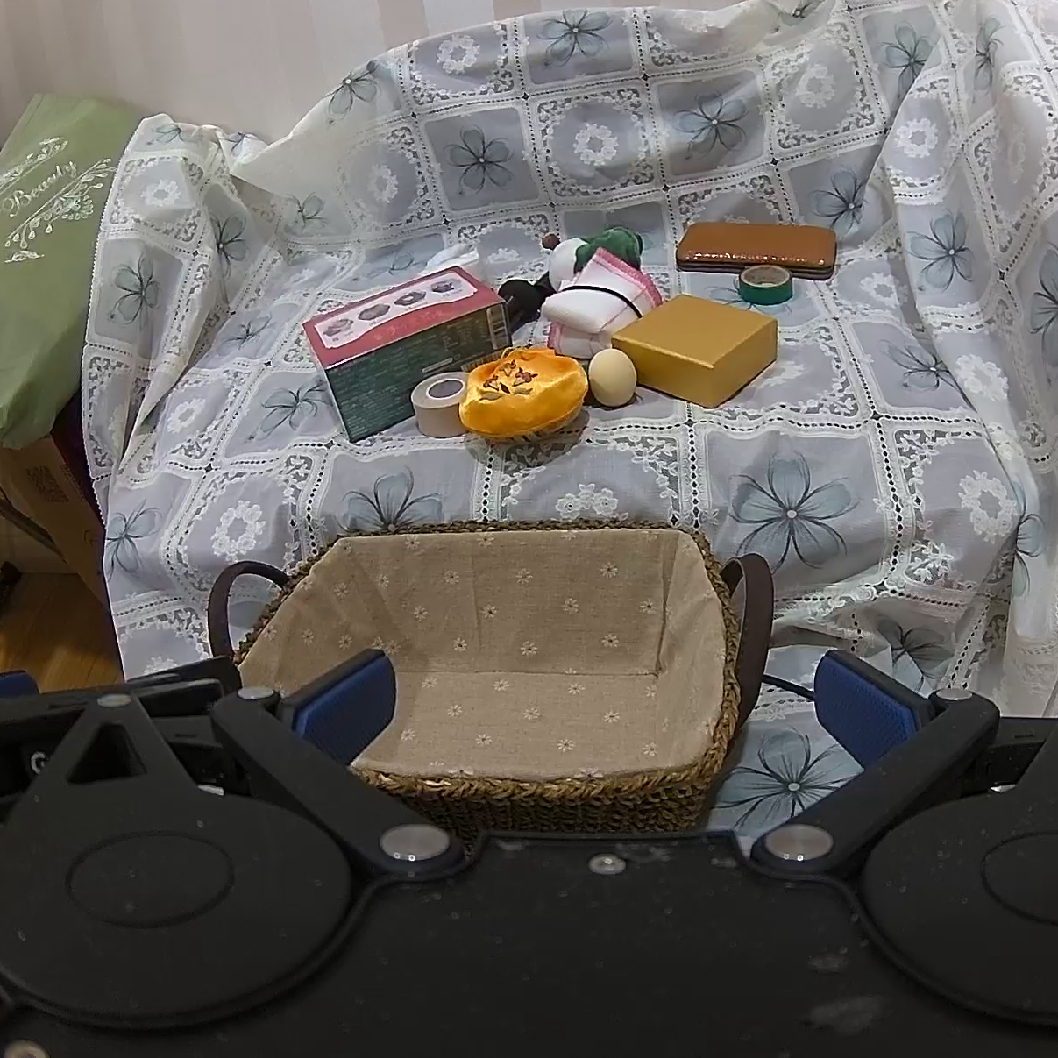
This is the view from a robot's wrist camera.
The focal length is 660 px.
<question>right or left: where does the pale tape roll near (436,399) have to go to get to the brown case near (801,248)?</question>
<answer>right</answer>
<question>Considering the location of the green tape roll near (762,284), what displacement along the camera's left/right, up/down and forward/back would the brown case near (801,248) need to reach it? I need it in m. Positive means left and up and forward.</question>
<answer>(+0.049, -0.051, -0.038)</answer>
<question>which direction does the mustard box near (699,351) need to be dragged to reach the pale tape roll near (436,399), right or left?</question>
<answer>left</answer>
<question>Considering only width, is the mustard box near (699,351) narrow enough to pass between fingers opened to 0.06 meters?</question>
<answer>Nope</answer>
